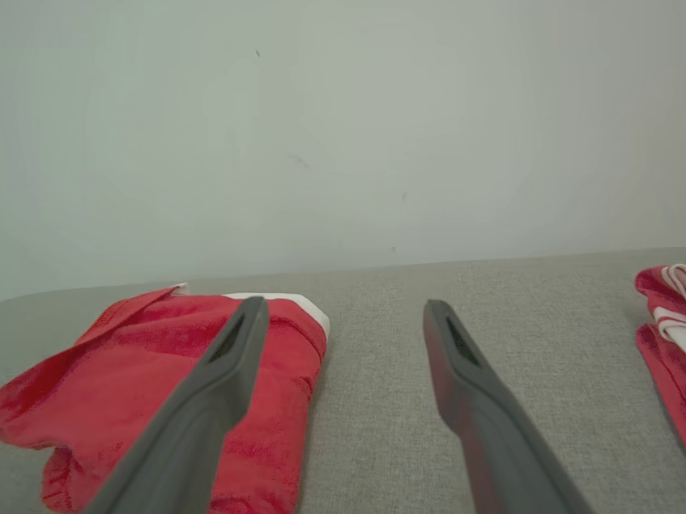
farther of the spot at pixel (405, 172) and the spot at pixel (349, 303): The spot at pixel (405, 172)
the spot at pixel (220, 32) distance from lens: 53.1 centimetres
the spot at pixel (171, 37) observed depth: 55.0 centimetres
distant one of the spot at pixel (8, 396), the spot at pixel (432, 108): The spot at pixel (432, 108)
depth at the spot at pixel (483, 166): 53.5 centimetres
